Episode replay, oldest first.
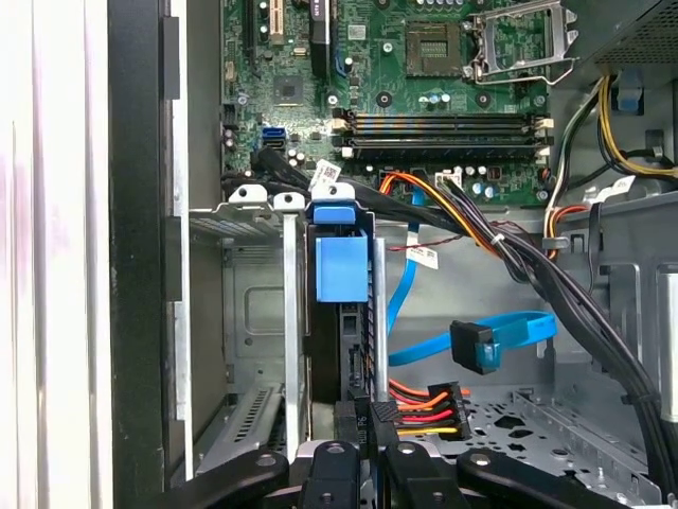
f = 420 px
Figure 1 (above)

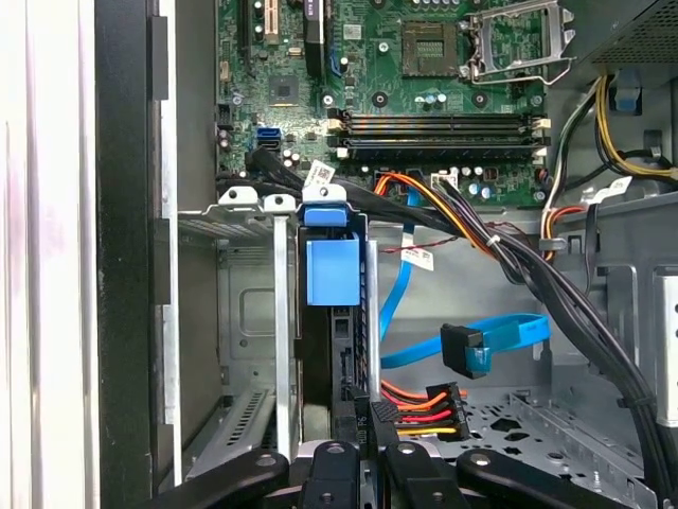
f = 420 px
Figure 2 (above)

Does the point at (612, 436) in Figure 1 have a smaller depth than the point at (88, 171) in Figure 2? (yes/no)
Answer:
yes
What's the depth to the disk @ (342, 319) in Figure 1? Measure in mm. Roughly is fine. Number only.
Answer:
174
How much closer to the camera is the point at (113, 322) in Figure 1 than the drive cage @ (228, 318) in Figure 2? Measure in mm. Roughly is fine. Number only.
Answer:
169
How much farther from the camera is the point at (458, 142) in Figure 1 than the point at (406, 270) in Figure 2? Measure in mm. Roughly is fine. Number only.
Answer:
49
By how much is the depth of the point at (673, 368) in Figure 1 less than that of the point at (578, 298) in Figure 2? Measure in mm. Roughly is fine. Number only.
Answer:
60
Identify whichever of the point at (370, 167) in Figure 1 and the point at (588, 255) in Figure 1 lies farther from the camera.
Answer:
point at (370, 167) in Figure 1
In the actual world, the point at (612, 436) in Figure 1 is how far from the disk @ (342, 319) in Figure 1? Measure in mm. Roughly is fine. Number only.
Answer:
199
